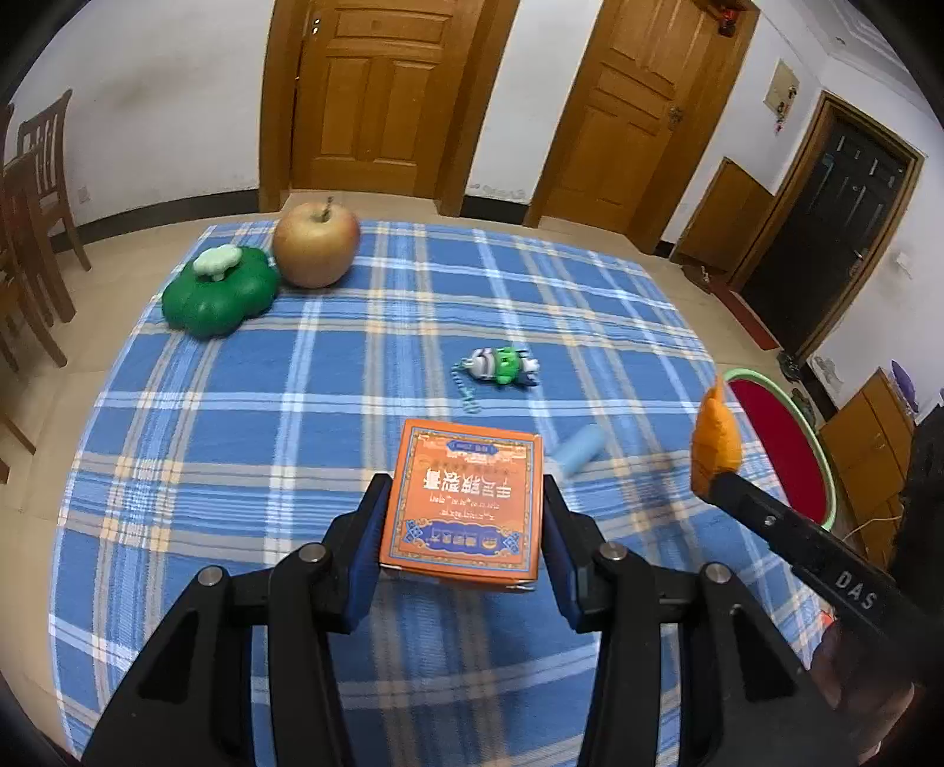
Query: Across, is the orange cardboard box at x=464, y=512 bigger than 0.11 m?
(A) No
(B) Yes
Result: (A) No
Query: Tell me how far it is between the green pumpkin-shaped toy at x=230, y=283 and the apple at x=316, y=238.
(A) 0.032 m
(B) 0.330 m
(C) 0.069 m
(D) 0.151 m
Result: (C) 0.069 m
